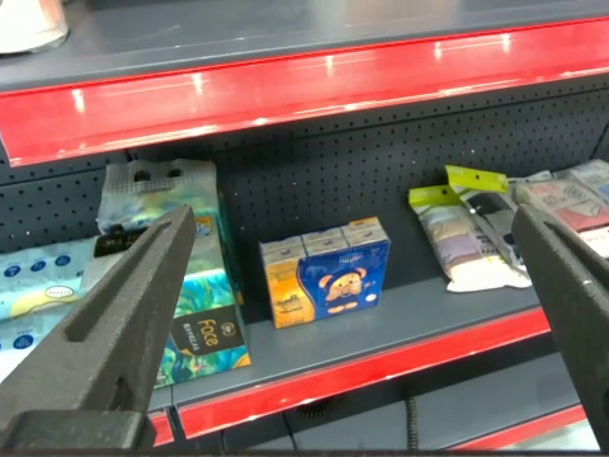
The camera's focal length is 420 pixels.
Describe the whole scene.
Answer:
A dark store shelf with red edge strips holds several packaged goods in front of a perforated back panel. Boxes and plastic-wrapped packs stand on the left, a blue and orange pack with a cartoon bear sits in the middle, and clear bags with green tops are on the right. Two dark gripper fingers reach in from the sides.
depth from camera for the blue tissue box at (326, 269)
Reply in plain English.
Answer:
About 52.3 cm.
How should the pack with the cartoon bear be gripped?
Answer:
Grip it gently by its two opposite sides so the soft pack isn't crushed.
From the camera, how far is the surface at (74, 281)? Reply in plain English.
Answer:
Approximately 56.2 cm.
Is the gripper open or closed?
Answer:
It's open.
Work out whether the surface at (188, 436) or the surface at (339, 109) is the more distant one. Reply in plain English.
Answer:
The surface at (188, 436) is more distant.
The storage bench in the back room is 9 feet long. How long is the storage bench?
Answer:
9 feet
